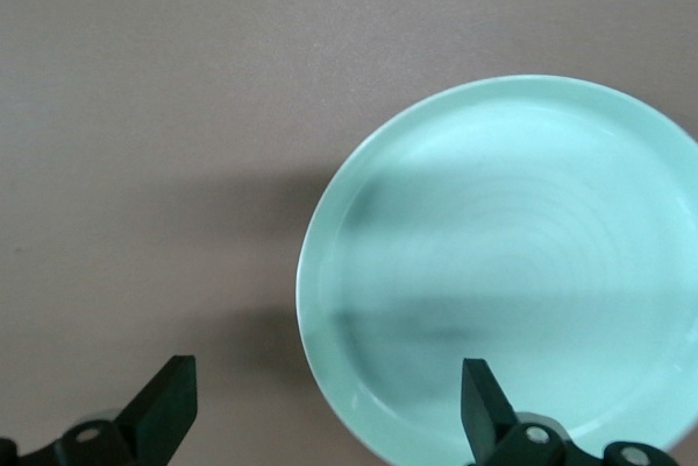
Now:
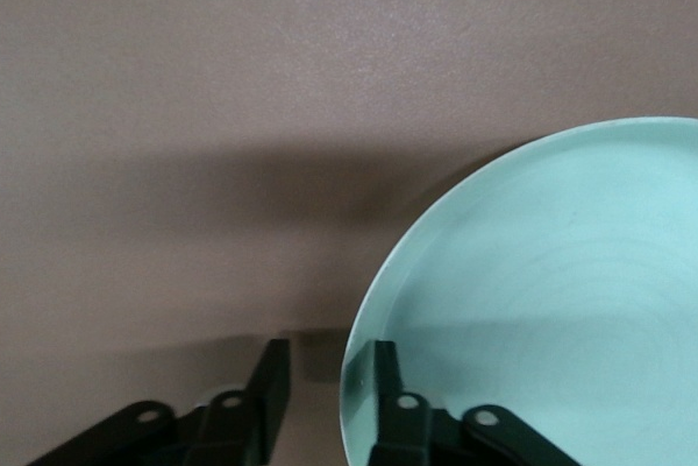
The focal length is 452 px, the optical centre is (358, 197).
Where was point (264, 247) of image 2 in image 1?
[244, 183]
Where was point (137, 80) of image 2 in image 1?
[150, 54]
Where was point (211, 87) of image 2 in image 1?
[204, 59]
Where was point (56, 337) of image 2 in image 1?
[87, 253]
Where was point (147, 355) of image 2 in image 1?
[154, 269]
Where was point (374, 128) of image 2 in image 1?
[326, 90]
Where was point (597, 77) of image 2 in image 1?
[499, 49]
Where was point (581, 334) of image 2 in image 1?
[493, 256]
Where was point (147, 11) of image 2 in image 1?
[157, 1]
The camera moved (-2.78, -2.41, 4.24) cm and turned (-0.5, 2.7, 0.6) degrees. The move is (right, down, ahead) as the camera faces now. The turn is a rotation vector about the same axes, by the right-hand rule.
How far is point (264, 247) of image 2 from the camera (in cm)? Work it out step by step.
Same point in image 1: (244, 183)
Lens distortion: small
Without the rotation = (244, 183) rotated by (0.5, -2.7, -0.6) degrees = (221, 180)
Shift in y = 180 − 247 = -67 px
Pixels from centre = 180 − 197 = -17 px
Depth = (focal length × move down − pixels from centre × move ahead) ÷ shift = (452 × (-2.41) − (-17) × 4.24) ÷ (-67) = (-1089.32 − (-72.08)) ÷ (-67) = -1017.24 ÷ (-67) = 15.2 cm
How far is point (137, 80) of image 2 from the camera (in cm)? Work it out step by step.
Same point in image 1: (150, 54)
Lens distortion: small
Without the rotation = (150, 54) rotated by (0.5, -2.7, -0.6) degrees = (121, 49)
Shift in y = 49 − 80 = -31 px
Pixels from centre = 49 − 197 = -148 px
Depth = (focal length × move down − pixels from centre × move ahead) ÷ shift = (452 × (-2.41) − (-148) × 4.24) ÷ (-31) = (-1089.32 − (-627.52)) ÷ (-31) = -461.8 ÷ (-31) = 14.9 cm
